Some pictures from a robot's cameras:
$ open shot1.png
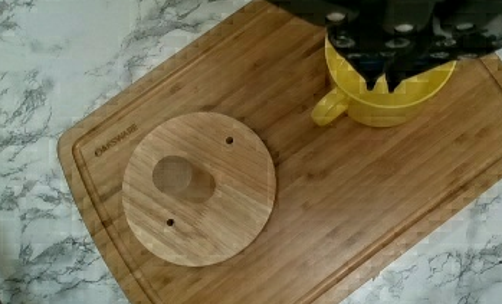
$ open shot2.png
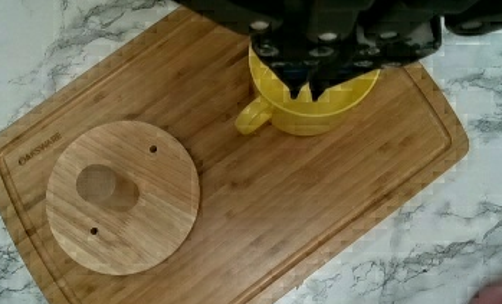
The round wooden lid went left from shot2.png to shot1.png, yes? No.
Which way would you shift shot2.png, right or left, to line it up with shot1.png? Right.
